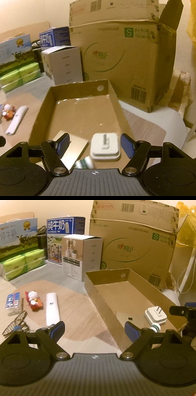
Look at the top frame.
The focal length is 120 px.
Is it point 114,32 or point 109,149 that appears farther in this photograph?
point 114,32

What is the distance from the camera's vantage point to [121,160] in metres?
0.232

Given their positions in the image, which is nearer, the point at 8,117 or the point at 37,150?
the point at 37,150

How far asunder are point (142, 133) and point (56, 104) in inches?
12.02

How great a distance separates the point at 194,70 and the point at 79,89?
800 mm

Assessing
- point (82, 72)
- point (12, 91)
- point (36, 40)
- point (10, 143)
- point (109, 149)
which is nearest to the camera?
point (109, 149)

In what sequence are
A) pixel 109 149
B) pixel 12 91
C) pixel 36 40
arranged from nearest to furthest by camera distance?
pixel 109 149 → pixel 12 91 → pixel 36 40

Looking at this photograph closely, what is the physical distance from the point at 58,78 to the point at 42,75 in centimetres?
32.5

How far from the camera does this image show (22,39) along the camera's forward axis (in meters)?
0.557

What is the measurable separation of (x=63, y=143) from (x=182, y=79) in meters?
0.707

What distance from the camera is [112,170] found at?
0.055m

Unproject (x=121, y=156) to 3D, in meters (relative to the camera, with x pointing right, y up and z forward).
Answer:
(0.052, -0.126, 0.240)

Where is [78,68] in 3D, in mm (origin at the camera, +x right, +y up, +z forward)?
(-80, 125, 496)

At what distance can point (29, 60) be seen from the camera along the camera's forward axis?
648mm

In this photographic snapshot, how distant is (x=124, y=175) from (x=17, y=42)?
2.588 feet

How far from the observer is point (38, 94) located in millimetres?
502

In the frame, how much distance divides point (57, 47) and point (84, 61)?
133mm

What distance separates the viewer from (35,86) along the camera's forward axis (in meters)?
0.585

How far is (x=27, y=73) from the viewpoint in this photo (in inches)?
24.19

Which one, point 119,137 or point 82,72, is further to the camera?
point 82,72

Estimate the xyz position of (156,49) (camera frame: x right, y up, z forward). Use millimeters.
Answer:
(146, 122, 260)

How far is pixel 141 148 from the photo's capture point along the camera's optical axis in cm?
7.9

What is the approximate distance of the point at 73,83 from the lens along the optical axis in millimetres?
415
